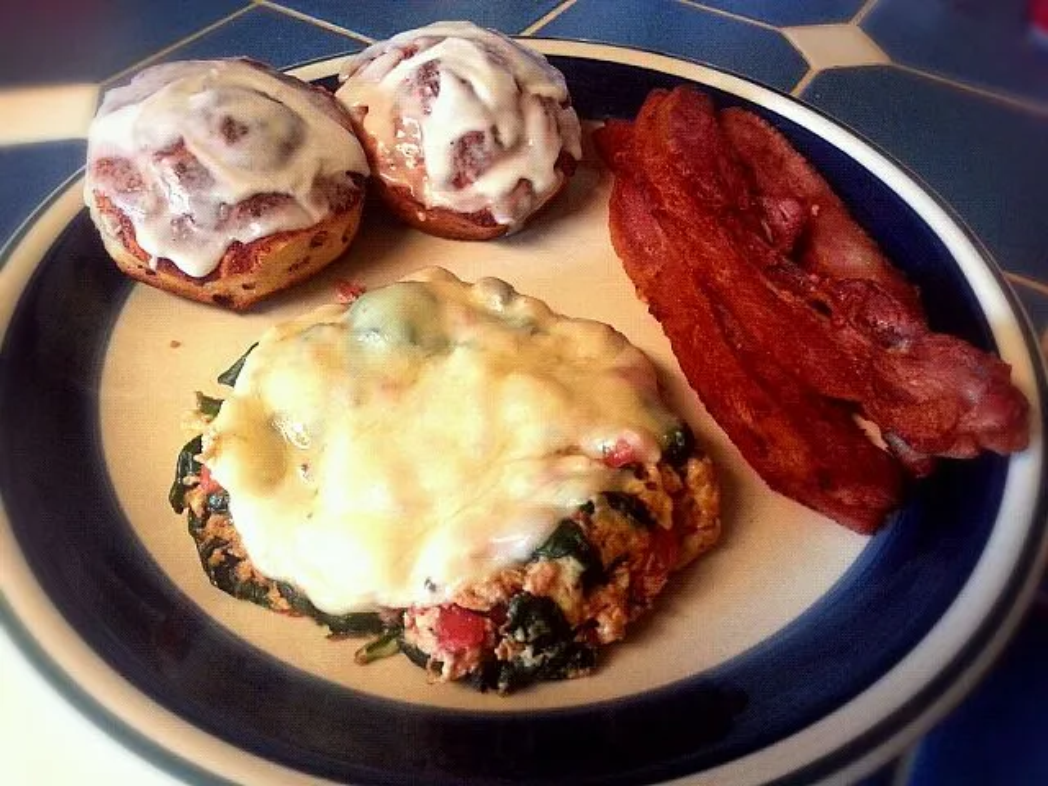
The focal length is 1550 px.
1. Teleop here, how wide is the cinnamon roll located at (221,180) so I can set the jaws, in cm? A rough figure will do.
Around 7 centimeters.
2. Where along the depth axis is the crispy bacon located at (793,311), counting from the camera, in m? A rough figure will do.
Around 0.41 meters.
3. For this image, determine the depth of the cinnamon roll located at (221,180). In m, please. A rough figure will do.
Around 0.40 meters.
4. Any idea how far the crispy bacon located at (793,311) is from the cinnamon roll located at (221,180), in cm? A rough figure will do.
Around 15 centimeters.
